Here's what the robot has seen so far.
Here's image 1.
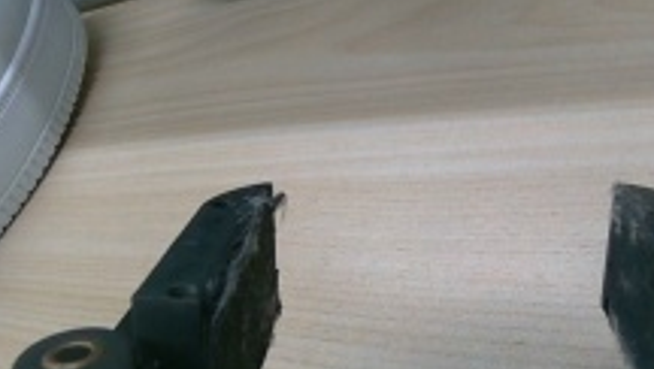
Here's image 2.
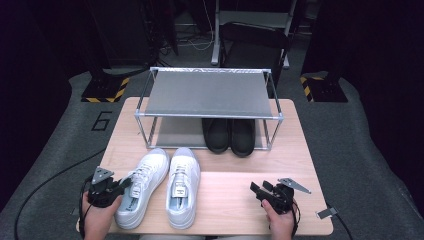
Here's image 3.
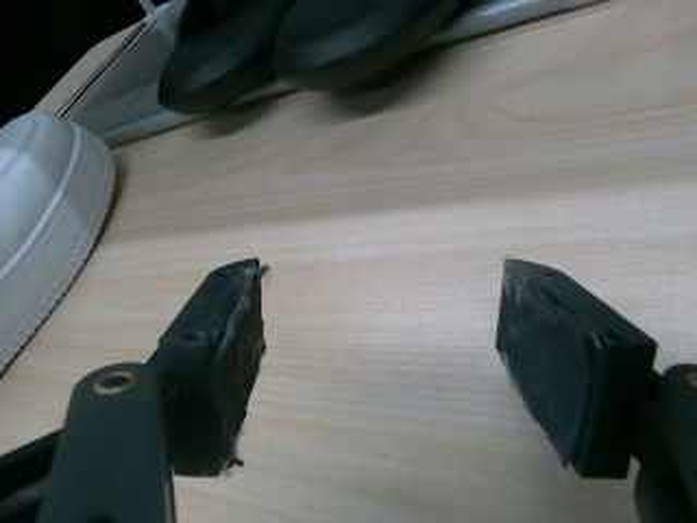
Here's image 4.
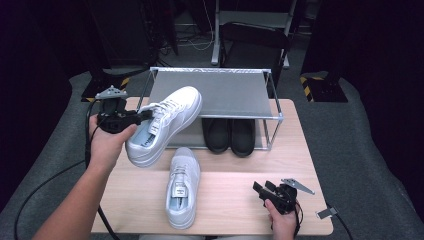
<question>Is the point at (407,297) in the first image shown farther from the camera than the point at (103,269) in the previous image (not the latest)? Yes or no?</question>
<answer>No.</answer>
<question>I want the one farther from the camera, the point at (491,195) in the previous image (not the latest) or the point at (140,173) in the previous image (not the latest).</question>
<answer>point at (140,173) in the previous image (not the latest)</answer>
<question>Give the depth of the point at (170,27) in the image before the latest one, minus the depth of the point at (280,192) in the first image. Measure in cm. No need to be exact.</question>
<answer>28</answer>
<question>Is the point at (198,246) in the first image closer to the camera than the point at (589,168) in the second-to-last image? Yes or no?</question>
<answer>Yes.</answer>
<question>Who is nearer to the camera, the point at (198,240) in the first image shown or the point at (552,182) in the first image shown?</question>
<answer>point at (198,240) in the first image shown</answer>
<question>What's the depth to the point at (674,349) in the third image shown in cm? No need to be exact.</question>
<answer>10</answer>
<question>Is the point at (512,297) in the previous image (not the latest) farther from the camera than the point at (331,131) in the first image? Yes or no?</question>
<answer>No.</answer>
